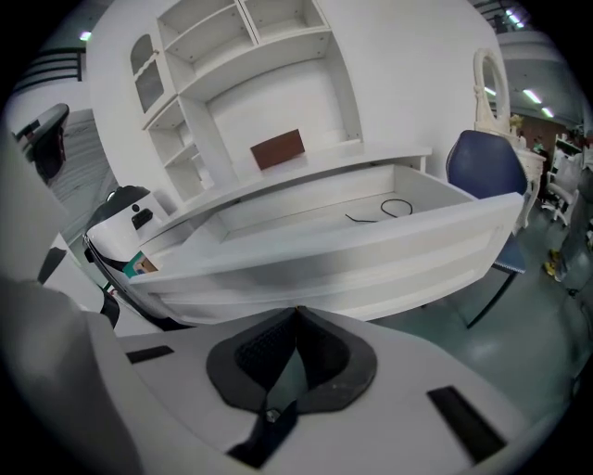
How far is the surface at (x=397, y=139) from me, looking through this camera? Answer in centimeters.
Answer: 61.6 cm
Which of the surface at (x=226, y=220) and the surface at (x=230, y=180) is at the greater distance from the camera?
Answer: The surface at (x=230, y=180)
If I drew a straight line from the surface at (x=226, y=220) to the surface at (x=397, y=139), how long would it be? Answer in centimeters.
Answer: 99.3 cm
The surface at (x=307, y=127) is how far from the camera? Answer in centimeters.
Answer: 63.2 cm
